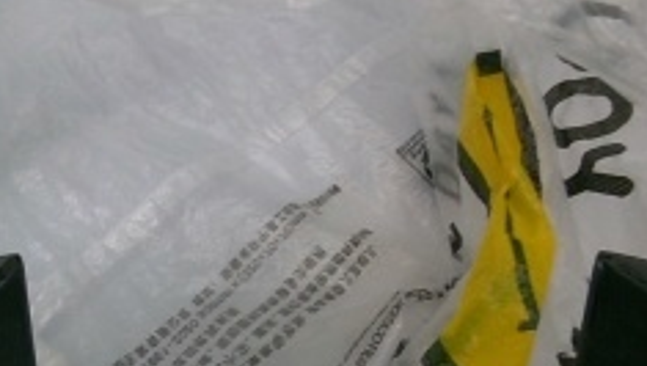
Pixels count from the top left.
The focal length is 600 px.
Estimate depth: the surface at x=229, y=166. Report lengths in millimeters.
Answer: The surface at x=229, y=166 appears at a camera distance of 191 mm.
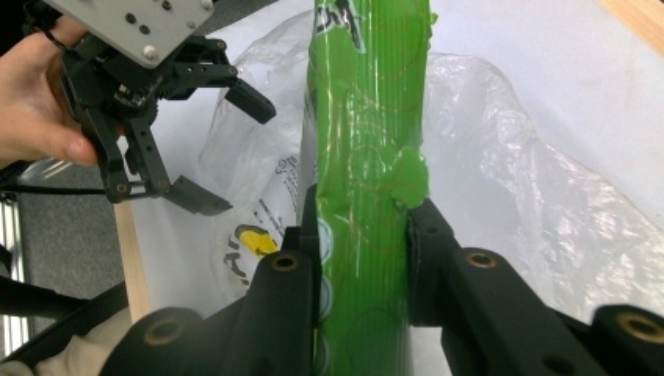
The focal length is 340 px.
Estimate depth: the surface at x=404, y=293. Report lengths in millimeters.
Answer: The surface at x=404, y=293 appears at a camera distance of 81 mm.
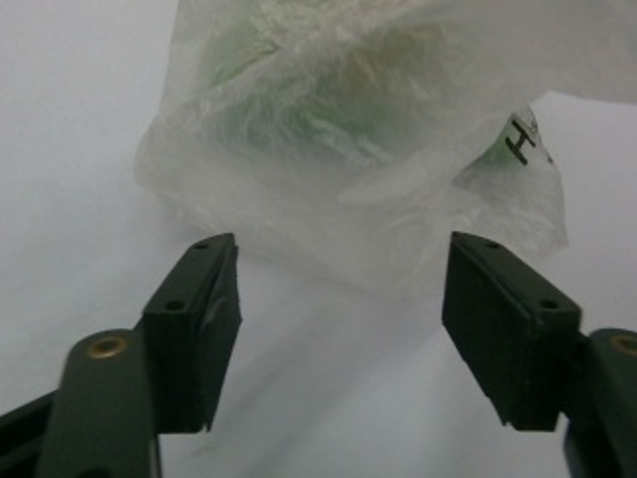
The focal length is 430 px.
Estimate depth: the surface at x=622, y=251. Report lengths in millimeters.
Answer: The surface at x=622, y=251 appears at a camera distance of 200 mm.
